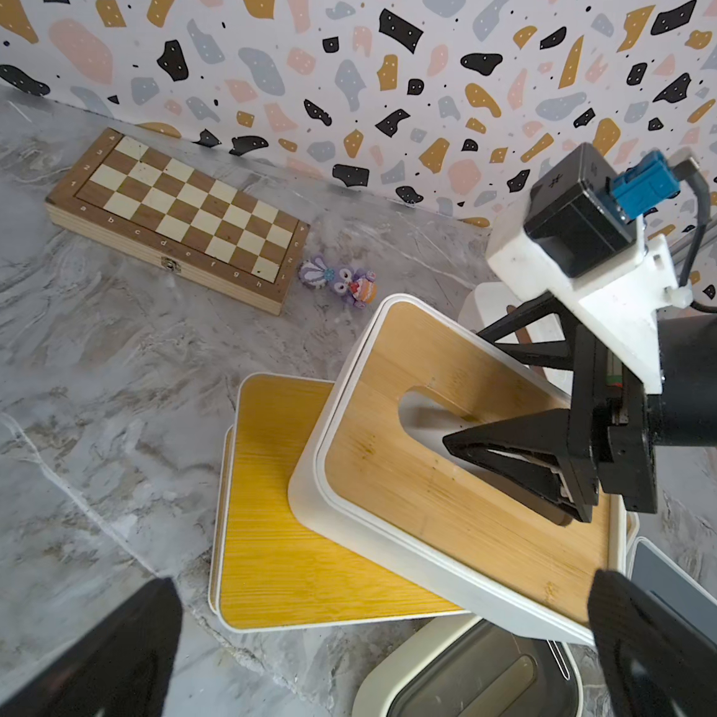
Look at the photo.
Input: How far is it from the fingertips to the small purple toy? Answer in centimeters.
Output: Approx. 44.5cm.
